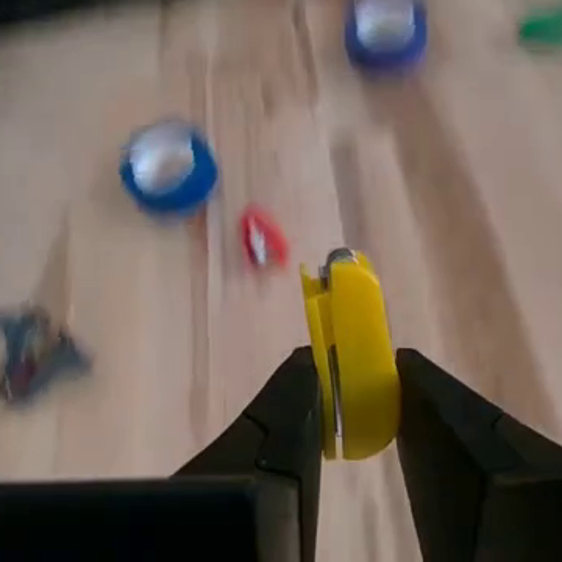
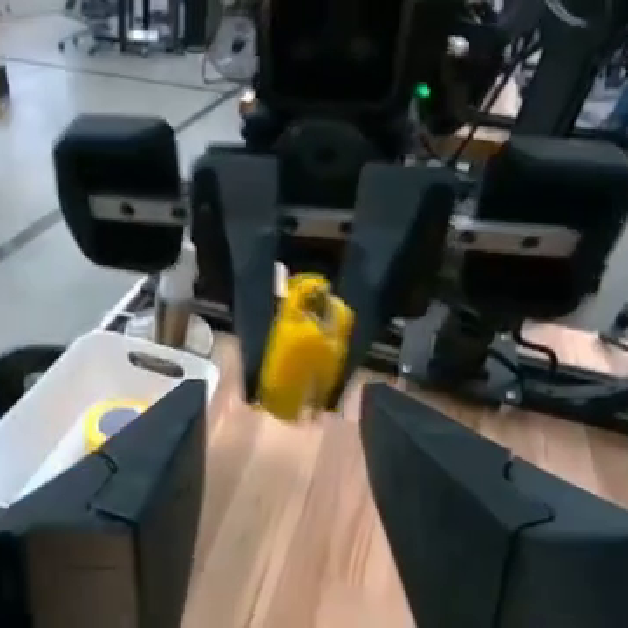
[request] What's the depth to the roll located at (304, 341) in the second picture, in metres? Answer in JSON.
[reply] {"estimate_m": 0.132}
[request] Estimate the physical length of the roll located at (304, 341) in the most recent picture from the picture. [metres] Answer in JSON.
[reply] {"estimate_m": 0.037}
